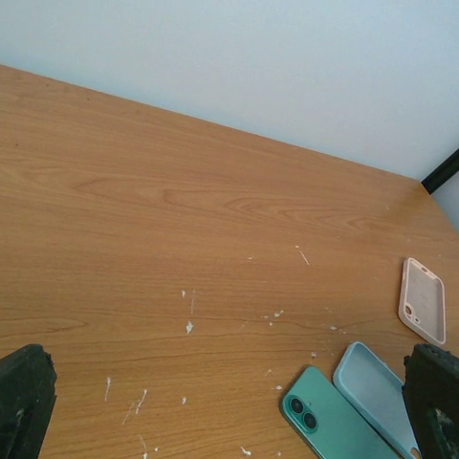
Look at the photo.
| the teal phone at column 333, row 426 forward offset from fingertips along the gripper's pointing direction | 18.4 centimetres |
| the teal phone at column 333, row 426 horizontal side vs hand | right |
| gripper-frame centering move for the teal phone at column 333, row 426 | 10.6 centimetres right; 26.0 centimetres down |
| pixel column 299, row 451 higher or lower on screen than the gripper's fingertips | lower |
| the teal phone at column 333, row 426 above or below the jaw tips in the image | below |
